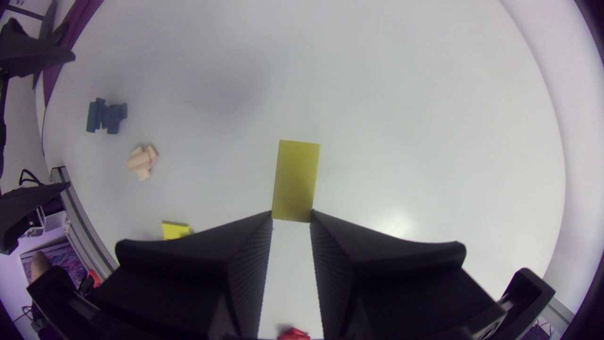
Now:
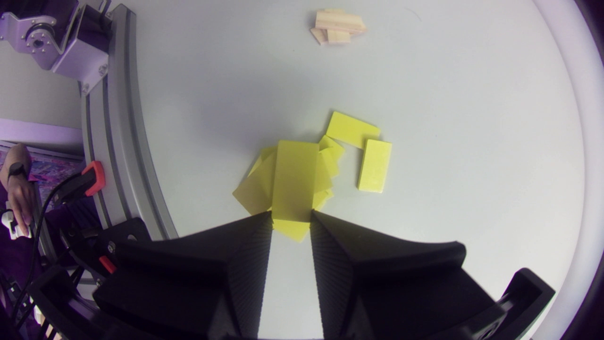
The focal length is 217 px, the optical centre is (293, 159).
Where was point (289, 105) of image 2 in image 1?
[146, 223]
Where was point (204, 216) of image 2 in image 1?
hidden
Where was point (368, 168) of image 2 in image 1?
hidden
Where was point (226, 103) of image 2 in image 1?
[124, 226]
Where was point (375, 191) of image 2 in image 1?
hidden
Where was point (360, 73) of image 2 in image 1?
[166, 191]
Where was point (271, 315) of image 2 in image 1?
hidden
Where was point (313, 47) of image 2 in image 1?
[140, 181]
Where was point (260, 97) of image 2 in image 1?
[134, 221]
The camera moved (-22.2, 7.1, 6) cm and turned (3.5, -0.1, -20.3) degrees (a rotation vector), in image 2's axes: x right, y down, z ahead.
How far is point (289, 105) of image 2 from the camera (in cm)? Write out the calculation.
Same point in image 1: (146, 223)
Lens distortion: too large to triangulate
Estimated depth ≈ 17.7 cm
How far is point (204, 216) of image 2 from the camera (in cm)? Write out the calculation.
Same point in image 1: hidden, so can't triangulate
Estimated depth ≈ 18.3 cm
